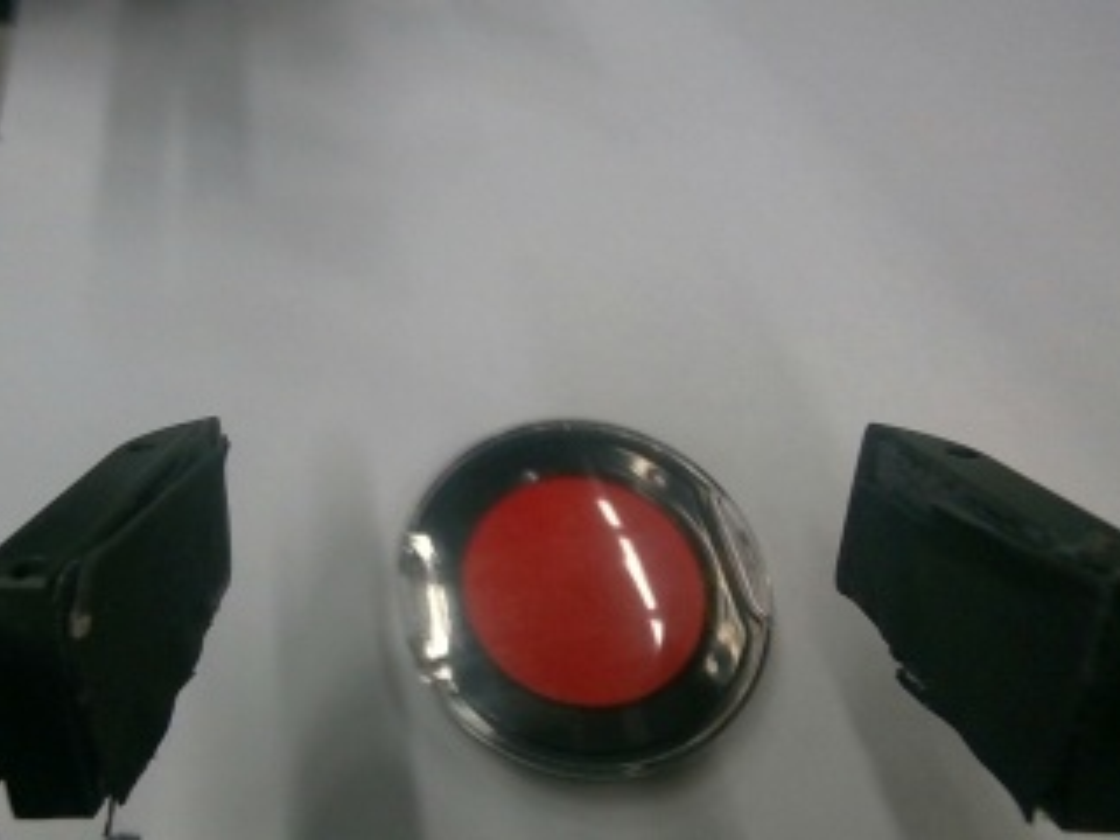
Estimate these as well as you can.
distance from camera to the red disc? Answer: Maybe 12.5 cm.
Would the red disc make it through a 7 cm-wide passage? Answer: Yes.
